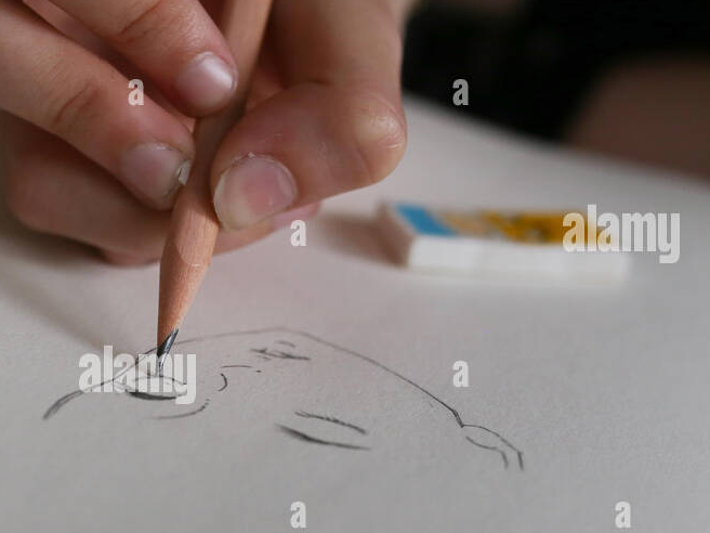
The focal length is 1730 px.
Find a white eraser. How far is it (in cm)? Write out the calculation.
Position in the image: (495, 245)
Endpoints: (377, 228), (628, 264)
Span in pixels = sqrt((628 - 377)**2 + (264 - 228)**2) = 254 px
Real span ~ 4.2 cm
Distance = focal length * real span / span in pixels = 1730 * 4.2 / 254 = 28.6 cm
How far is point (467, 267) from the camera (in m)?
0.286
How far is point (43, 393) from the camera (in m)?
0.245
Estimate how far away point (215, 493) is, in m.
0.228
